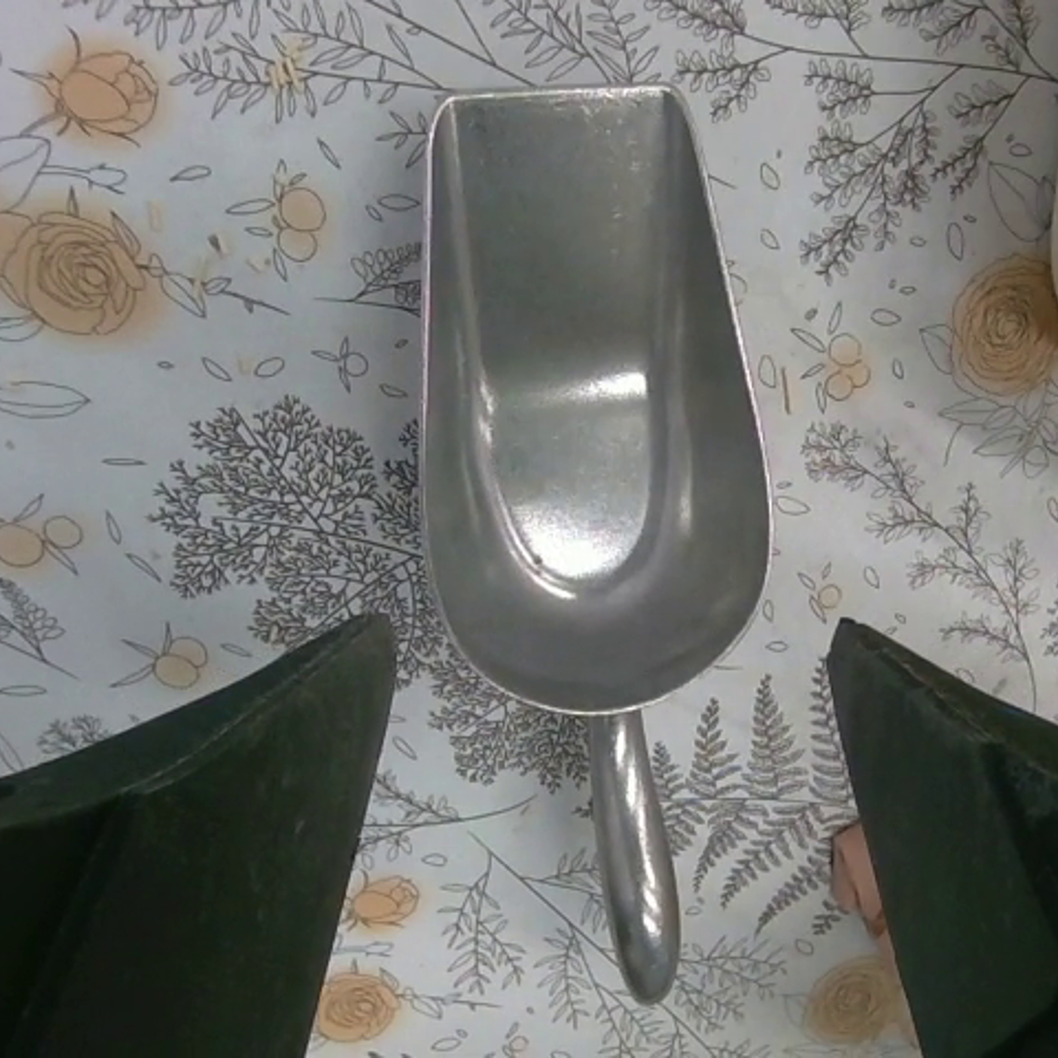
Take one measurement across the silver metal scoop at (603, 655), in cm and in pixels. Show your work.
Actual span ≈ 21.4 cm
Opposite edges: (574, 91), (620, 967)
Span in pixels = √((620 − 574)² + (967 − 91)²) = 877 px
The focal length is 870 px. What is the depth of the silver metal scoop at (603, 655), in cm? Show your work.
Distance = focal length × actual span ÷ span in pixels = 870 × 21.4 ÷ 877 = 21.2 cm
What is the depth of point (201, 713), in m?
0.099
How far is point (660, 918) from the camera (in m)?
0.221
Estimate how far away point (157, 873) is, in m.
0.075
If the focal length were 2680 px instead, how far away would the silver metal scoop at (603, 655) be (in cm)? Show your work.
Distance = focal length × actual span ÷ span in pixels = 2680 × 21.4 ÷ 877 = 65.4 cm
